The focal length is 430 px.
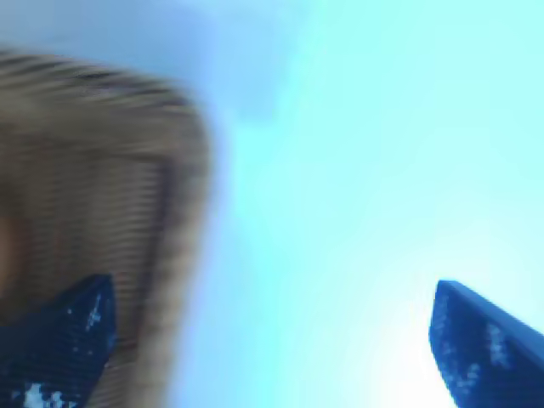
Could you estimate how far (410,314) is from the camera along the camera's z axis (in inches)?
10.82

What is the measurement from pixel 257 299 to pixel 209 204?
0.220ft

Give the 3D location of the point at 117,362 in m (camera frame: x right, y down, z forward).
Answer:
(-0.096, 0.103, 0.268)

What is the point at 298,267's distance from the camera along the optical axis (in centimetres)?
27.3

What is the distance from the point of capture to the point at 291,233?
10.70 inches

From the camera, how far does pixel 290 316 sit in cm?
27.4

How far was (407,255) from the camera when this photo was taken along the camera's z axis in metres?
0.273

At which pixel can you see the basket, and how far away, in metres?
[103,213], 0.263 metres

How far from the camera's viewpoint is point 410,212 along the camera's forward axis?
0.890 feet

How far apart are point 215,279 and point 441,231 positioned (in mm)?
144

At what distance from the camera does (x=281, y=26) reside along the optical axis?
265mm

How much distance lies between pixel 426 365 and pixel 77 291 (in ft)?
0.782

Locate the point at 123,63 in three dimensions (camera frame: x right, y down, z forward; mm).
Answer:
(-91, -79, 265)

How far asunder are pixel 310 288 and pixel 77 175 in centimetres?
15.7

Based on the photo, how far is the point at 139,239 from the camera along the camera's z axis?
26.4 centimetres

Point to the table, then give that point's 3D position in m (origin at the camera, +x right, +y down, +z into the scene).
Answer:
(340, 170), at (0.041, -0.015, 0.270)
